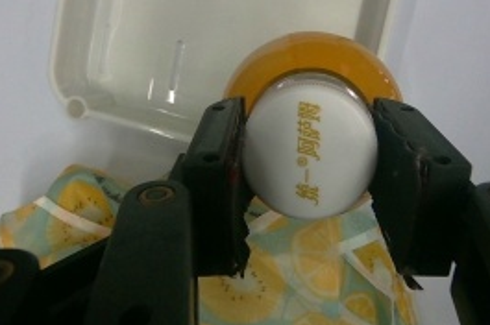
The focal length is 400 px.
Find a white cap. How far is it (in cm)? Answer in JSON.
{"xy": [311, 141], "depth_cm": 9.1}
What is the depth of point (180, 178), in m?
0.081
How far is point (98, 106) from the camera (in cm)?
27.1
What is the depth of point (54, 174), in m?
0.315
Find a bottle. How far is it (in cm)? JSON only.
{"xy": [311, 80], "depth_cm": 9.4}
